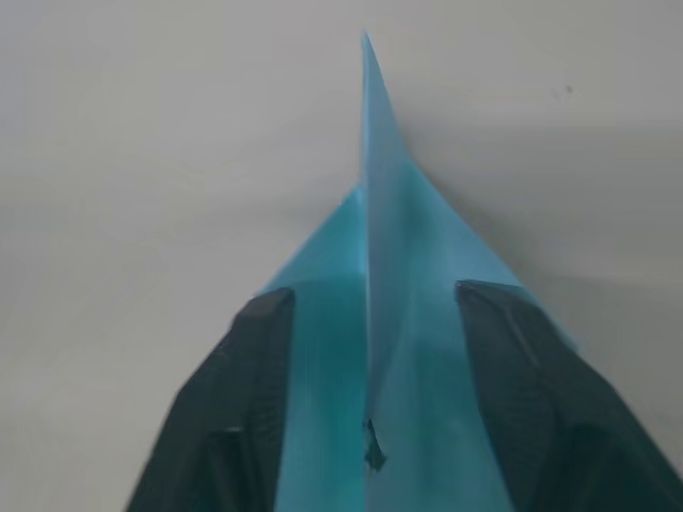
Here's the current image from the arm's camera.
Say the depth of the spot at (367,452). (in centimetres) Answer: 8.7 cm
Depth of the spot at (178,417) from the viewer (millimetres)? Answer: 62 mm
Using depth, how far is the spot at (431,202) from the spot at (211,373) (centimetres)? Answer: 7.5 cm
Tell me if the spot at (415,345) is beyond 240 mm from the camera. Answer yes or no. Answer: No
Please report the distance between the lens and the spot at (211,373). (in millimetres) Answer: 67 mm
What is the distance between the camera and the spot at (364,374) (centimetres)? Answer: 9.6 cm
